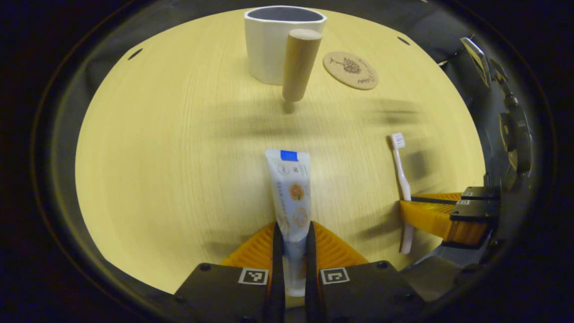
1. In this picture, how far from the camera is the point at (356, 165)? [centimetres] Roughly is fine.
16 cm
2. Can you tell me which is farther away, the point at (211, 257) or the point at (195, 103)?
the point at (195, 103)
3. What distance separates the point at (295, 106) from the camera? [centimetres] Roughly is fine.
17 cm
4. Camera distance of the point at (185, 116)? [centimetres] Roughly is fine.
16 cm
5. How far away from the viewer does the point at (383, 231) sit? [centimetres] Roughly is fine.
16 cm
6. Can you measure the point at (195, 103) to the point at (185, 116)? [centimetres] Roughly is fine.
2 cm
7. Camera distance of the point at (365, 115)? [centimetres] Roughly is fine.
18 cm
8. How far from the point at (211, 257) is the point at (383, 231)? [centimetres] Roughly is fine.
20 cm
